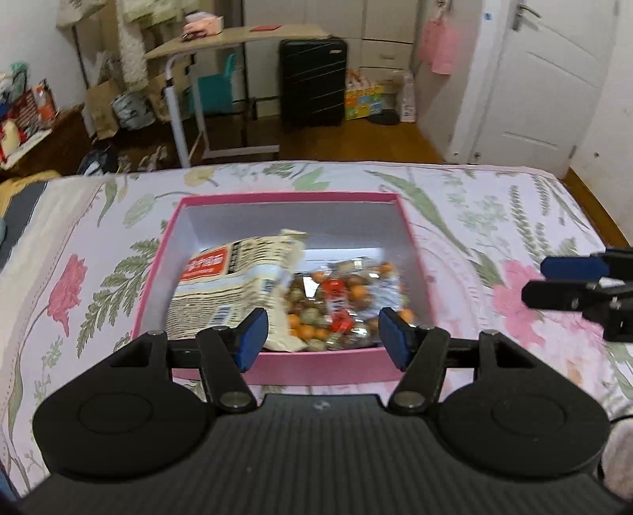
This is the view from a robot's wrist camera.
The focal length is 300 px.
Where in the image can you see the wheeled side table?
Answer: x=222, y=44
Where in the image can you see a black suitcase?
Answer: x=313, y=79
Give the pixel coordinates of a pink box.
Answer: x=317, y=367
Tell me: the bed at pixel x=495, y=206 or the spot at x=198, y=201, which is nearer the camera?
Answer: The spot at x=198, y=201
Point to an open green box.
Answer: Not in this picture
